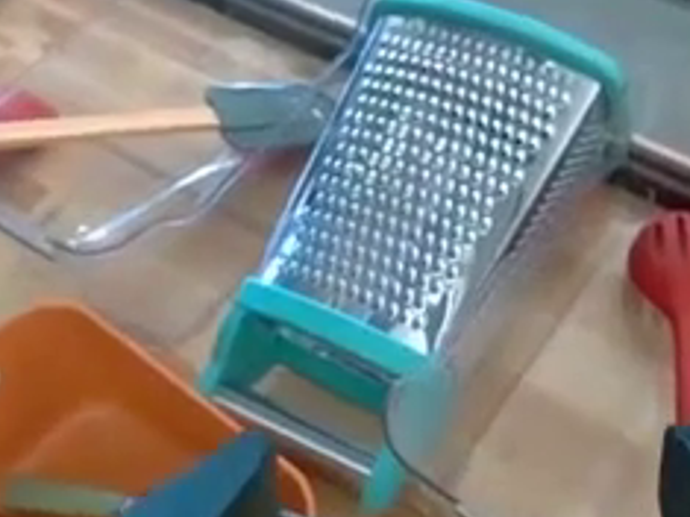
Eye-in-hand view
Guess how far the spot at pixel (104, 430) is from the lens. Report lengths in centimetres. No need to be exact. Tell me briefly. The spot at pixel (104, 430) has a depth from the camera of 52cm.
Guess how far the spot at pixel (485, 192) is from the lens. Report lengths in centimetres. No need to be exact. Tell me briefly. The spot at pixel (485, 192) has a depth from the camera of 46cm.
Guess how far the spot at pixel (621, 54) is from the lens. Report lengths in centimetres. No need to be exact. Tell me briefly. The spot at pixel (621, 54) has a depth from the camera of 180cm.
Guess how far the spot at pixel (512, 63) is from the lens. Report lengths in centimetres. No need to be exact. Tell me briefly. The spot at pixel (512, 63) has a depth from the camera of 48cm.
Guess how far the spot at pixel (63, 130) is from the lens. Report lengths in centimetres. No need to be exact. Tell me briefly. The spot at pixel (63, 130) has a depth from the camera of 57cm.
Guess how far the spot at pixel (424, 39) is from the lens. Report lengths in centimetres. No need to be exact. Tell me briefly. The spot at pixel (424, 39) has a depth from the camera of 50cm.
